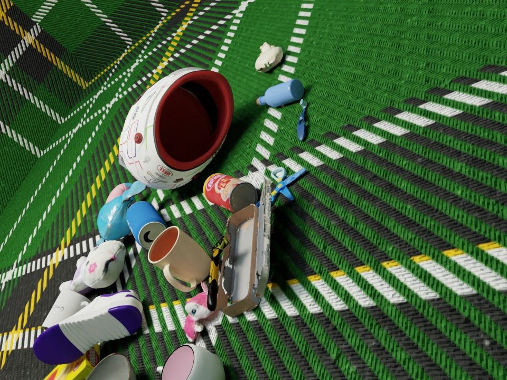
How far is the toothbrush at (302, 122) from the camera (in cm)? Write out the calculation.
Edge pixels: (302, 98), (300, 140)
Actual size parallel to the image plane ≈ 8.8 cm
Size in the image = √((302 - 300)² + (140 - 98)²) = 42 px
Focal length ≈ 480 px
Distance = focal length · actual size / size in the image = 480 · 8.8 / 42 = 100.6 cm
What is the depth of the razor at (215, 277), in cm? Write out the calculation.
Edge pixels: (223, 236), (210, 310)
Actual size parallel to the image plane ≈ 13.0 cm
Size in the image = √((223 - 210)² + (310 - 236)²) = 75 px
Distance = focal length · actual size / size in the image = 480 · 13.0 / 75 = 83.2 cm
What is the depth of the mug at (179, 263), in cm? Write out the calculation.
Edge pixels: (158, 235), (203, 280)
Actual size parallel to the image plane ≈ 12.1 cm
Size in the image = √((203 - 158)² + (280 - 235)²) = 64 px
Distance = focal length · actual size / size in the image = 480 · 12.1 / 64 = 90.8 cm
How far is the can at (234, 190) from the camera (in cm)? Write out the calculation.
Edge pixels: (204, 182), (255, 203)
Actual size parallel to the image plane ≈ 11.3 cm
Size in the image = √((255 - 204)² + (203 - 182)²) = 55 px
Distance = focal length · actual size / size in the image = 480 · 11.3 / 55 = 98.6 cm
